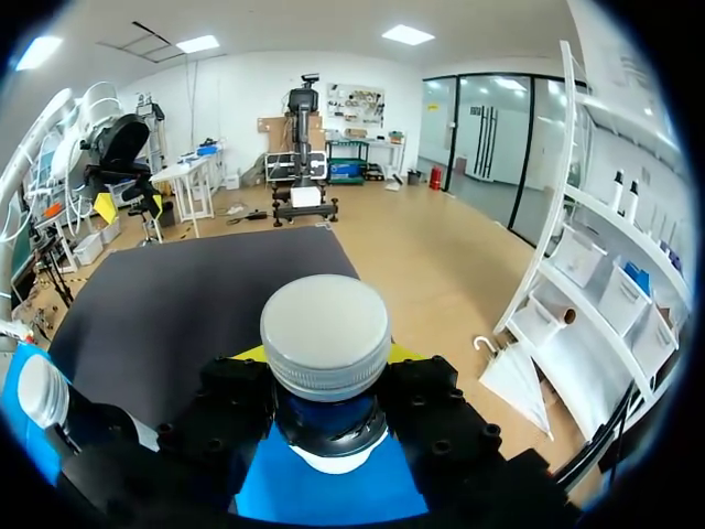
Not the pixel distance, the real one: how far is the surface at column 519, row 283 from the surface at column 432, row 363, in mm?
2236 mm
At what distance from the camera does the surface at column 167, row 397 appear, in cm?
19.4 cm
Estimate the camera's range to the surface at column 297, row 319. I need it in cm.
7.6 cm
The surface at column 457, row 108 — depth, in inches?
118.0 in
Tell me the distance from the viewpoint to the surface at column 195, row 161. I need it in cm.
194.8 cm
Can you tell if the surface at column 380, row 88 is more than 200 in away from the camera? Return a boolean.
False
